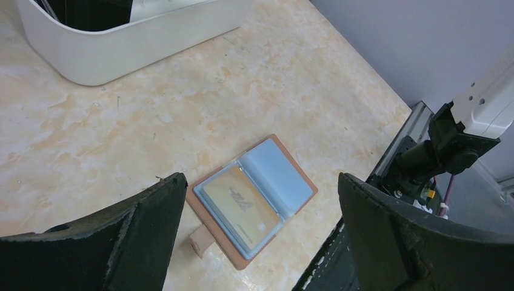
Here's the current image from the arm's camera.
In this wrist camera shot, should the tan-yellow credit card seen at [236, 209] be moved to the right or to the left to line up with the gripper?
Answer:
right
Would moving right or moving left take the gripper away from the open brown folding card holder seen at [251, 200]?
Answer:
right
